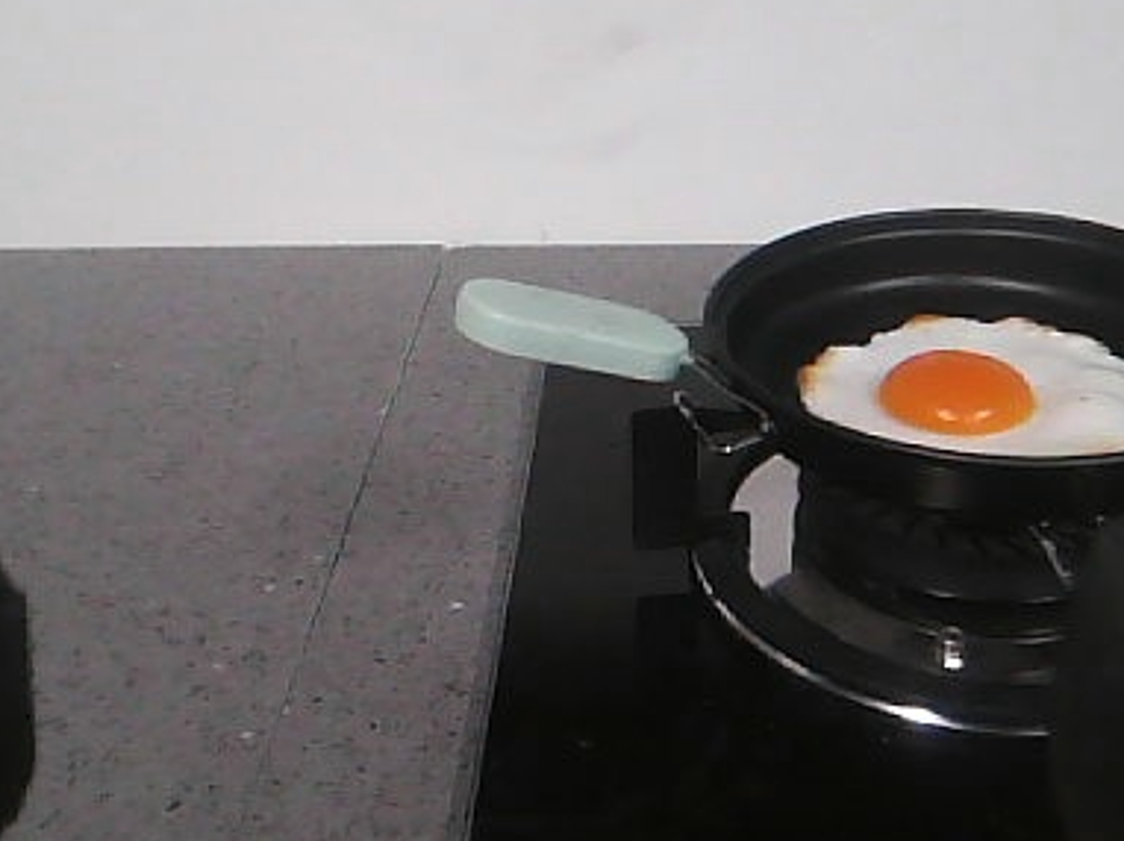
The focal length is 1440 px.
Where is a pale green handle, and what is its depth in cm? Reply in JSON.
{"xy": [516, 319], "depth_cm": 37.7}
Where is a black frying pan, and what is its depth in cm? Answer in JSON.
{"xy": [831, 283], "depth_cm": 49.3}
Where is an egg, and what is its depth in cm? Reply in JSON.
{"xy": [1013, 386], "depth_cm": 41.5}
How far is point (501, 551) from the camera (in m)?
0.488
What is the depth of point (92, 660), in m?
0.442
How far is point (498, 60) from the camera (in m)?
0.684
